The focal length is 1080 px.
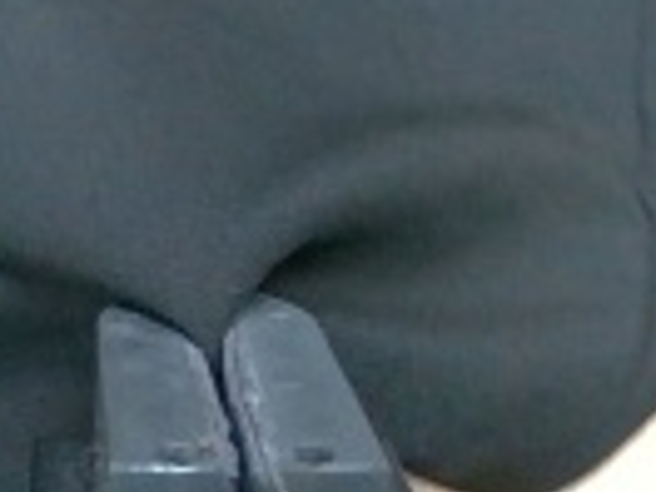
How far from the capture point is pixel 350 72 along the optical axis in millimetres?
223

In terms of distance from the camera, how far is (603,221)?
0.742 ft

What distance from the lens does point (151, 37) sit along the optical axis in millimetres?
219

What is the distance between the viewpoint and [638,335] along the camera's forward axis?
0.220m

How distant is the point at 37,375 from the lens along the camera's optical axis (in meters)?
0.190

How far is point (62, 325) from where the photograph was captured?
7.57 inches

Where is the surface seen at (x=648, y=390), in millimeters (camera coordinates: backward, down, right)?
(-219, 28, 59)

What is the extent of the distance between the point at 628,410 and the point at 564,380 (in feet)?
0.049

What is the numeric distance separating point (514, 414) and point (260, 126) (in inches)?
2.81

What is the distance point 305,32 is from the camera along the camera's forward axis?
226 mm

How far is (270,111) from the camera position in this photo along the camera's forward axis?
0.215 m

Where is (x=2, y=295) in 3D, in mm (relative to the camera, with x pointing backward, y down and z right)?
(-191, 9, -59)

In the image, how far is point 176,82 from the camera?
0.706 feet

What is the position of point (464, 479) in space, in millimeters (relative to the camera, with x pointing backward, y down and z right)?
(-202, 42, 24)
